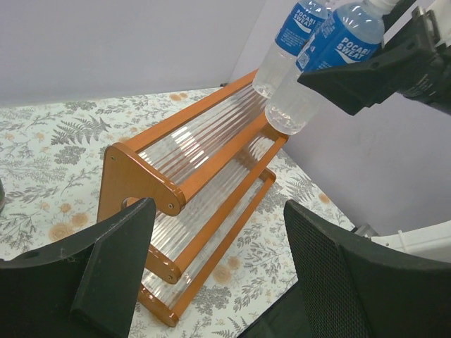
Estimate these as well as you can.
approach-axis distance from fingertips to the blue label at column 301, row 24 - 15 inches
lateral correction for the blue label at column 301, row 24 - right
